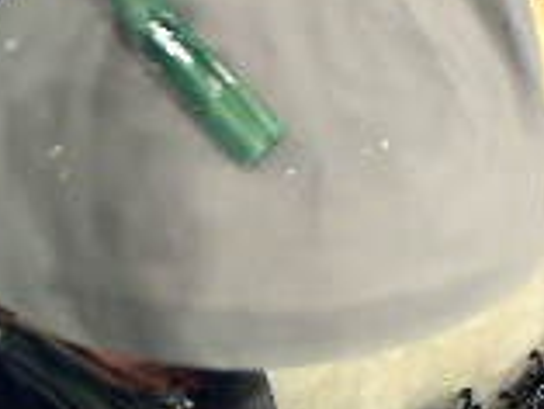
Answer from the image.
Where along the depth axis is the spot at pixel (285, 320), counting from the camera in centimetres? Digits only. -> 17.4
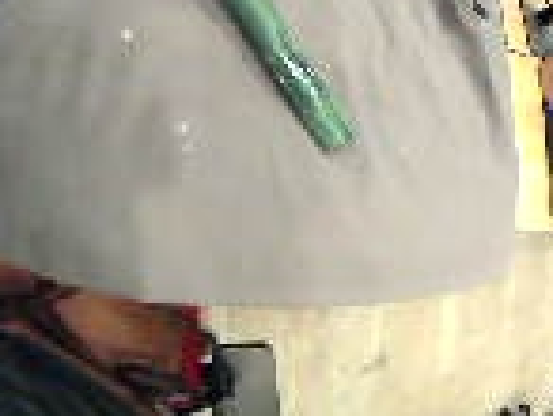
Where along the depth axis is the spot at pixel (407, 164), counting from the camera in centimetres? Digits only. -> 27.9
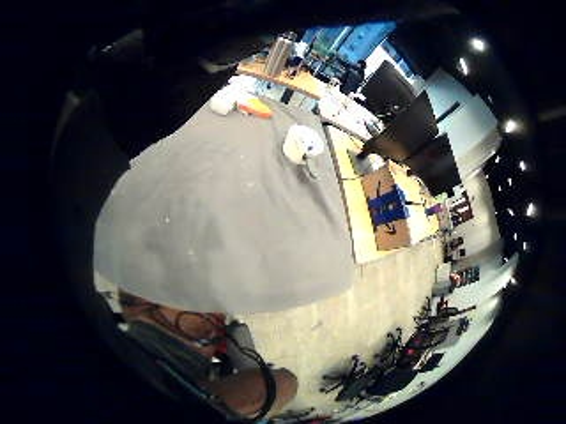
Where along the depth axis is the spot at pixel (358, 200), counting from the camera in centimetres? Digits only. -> 57.8
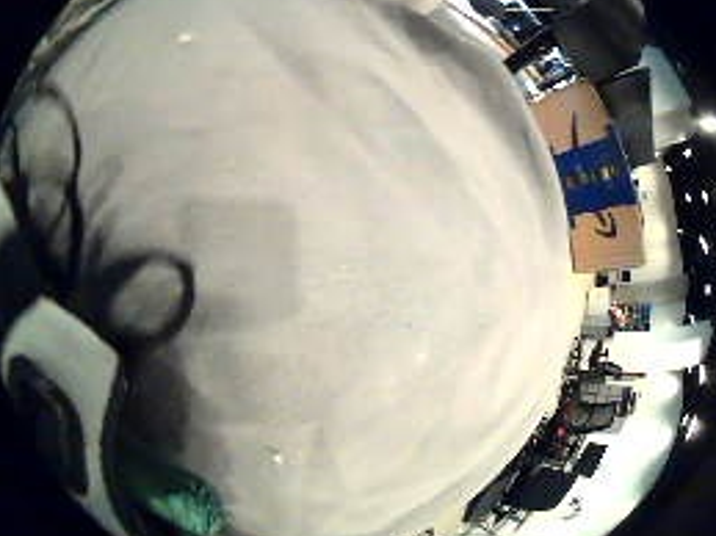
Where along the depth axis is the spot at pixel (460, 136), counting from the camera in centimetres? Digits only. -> 10.4
